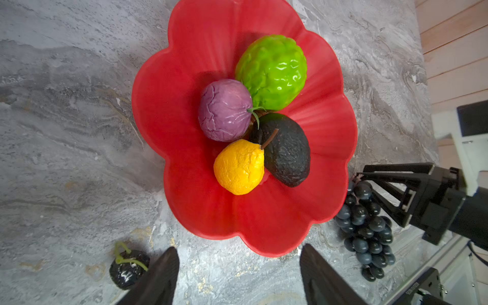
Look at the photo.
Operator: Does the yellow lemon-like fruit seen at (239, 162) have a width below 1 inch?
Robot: No.
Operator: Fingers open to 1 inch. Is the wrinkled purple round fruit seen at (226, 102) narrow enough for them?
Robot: No.
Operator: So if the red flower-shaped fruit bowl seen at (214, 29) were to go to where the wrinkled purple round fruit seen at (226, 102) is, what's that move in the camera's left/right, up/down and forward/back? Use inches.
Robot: right: 0.5, down: 3.0, back: 0.8
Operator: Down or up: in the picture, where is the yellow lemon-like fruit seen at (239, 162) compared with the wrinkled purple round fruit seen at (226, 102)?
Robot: down
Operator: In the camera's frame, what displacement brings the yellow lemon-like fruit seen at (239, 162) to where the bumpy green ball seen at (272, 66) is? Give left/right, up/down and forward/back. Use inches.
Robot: right: 1.2, up: 3.3, forward: 0.1
